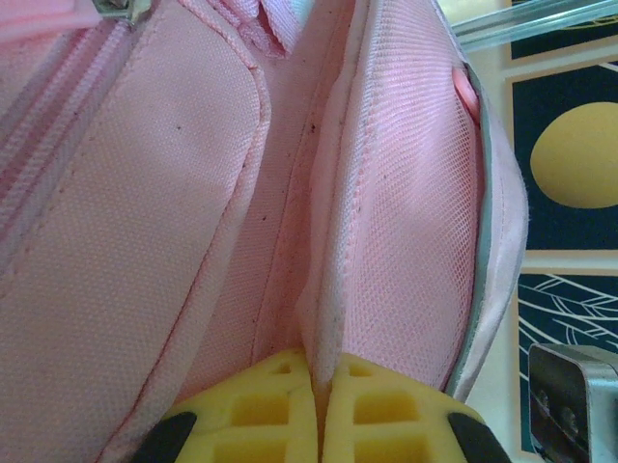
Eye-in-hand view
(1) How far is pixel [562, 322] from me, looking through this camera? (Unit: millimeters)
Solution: 639 millimeters
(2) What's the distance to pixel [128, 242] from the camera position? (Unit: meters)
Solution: 0.067 meters
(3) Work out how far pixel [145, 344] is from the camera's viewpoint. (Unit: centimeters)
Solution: 6.5 centimeters
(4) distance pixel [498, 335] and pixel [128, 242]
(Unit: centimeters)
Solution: 74.6 centimeters
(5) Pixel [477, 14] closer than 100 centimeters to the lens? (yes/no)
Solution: yes
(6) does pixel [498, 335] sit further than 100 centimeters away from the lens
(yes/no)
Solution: no
